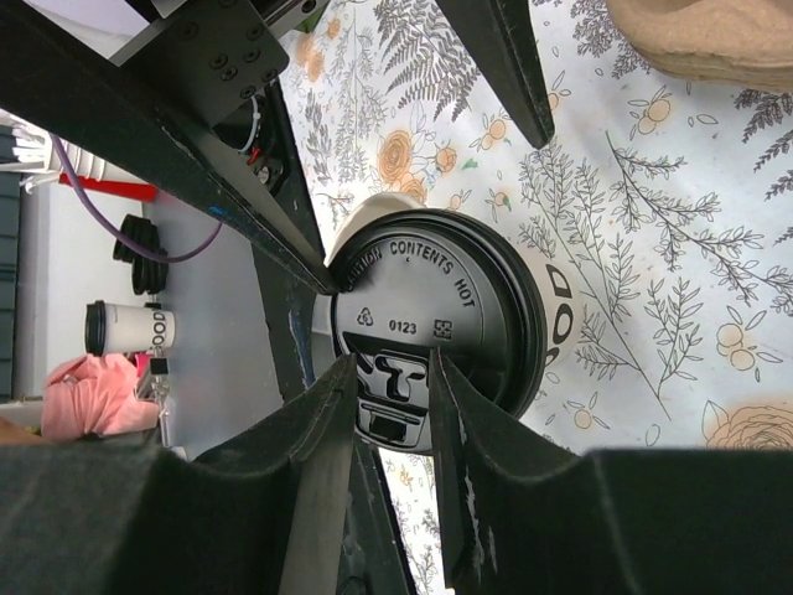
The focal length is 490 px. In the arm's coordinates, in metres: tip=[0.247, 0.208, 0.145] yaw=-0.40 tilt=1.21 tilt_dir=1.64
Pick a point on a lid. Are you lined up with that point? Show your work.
Lid: pixel (430, 279)
Spot straight below the gripper: (604, 363)
Error right in the image ≈ 0.004 m
Error up in the image ≈ 0.028 m
Image right, in the arm's axes = (cos(yaw), sin(yaw)) = (cos(-0.40), sin(-0.40)) = (0.921, -0.389)
Image up, in the arm's axes = (-sin(yaw), cos(yaw)) = (0.389, 0.921)
Move = error right × image right + error up × image up = 0.004 × (0.921, -0.389) + 0.028 × (0.389, 0.921) = (0.015, 0.024) m
New position = tip + move = (0.247, 0.208) + (0.015, 0.024) = (0.262, 0.232) m
Distance to move = √(0.015² + 0.024²) = 0.028 m
Lined up (within 0.02 m)? 0.028 ≥ 0.02, so no
